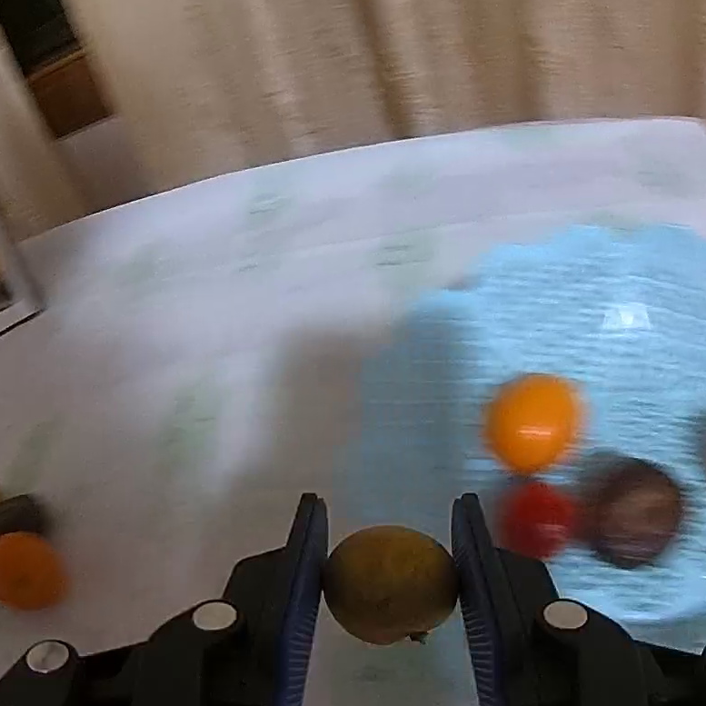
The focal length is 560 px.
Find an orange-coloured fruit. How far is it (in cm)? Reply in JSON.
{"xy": [534, 413], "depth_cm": 20.3}
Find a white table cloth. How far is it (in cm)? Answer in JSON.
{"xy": [175, 393], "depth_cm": 30.9}
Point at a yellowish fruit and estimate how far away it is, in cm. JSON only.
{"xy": [388, 578], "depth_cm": 10.8}
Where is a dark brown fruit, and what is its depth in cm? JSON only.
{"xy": [635, 512], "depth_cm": 17.4}
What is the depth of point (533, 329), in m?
0.244
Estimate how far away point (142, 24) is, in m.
0.523
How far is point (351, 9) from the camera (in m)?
0.569
